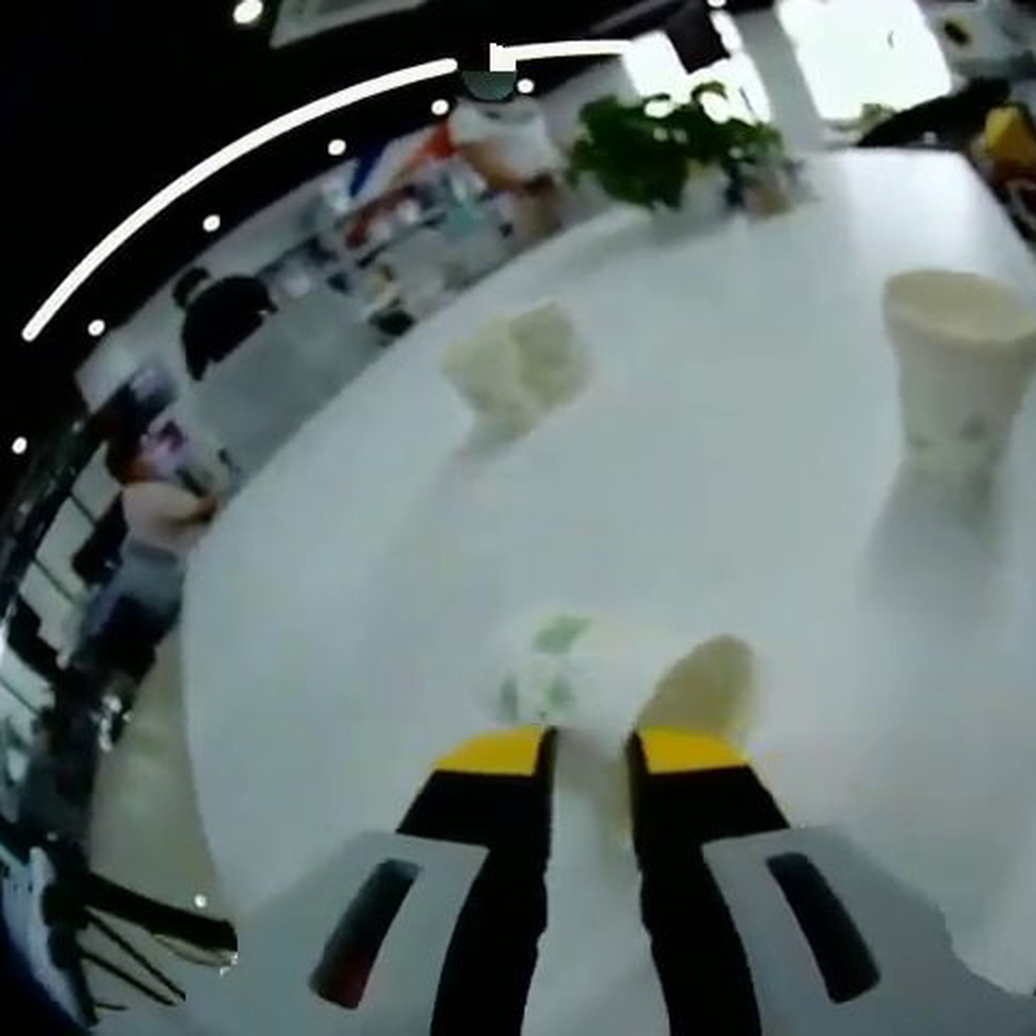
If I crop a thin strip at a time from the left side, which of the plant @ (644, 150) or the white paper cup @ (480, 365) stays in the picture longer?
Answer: The plant.
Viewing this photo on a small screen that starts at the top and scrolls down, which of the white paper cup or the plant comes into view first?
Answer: The plant.
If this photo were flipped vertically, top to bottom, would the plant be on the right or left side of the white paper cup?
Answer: Right.
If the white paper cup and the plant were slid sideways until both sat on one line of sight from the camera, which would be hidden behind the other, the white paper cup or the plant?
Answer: The plant.
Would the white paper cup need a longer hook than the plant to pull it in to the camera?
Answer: No.
